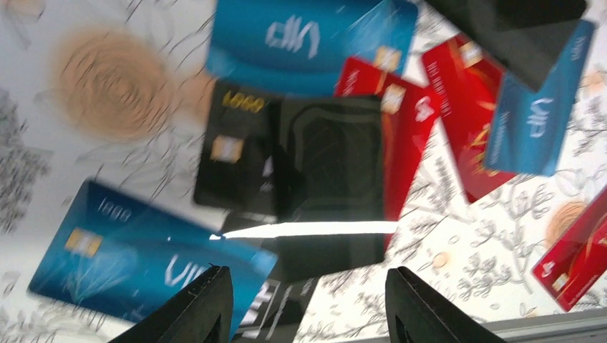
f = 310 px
**To pan the camera from the blue VIP card at pixel column 532, row 114 toward the black VIP card at pixel column 327, row 156, which way should it turn, right or left? Return JSON.**
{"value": "left"}

**Of the black VIP card at pixel column 327, row 156 or the blue VIP card at pixel column 532, row 114, which would a right-moving sweep hit last? Return JSON.**
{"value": "the blue VIP card"}

